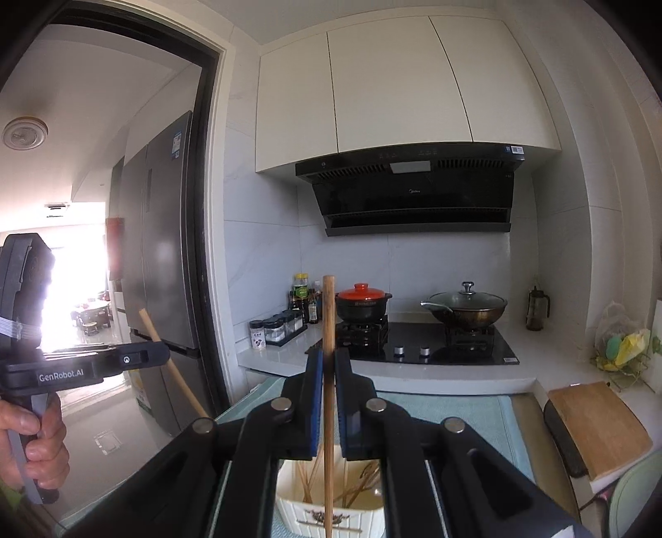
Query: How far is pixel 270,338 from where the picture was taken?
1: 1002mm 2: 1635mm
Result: 1
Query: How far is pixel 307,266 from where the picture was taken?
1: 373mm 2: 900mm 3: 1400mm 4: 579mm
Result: 3
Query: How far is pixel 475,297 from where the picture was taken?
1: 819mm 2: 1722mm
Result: 1
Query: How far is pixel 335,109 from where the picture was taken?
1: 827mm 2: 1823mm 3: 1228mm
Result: 1
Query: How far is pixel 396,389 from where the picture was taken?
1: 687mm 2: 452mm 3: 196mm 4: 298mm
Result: 1
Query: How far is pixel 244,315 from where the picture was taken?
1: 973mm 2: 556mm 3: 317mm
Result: 1
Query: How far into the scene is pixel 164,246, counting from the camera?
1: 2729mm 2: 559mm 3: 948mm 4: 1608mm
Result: 3
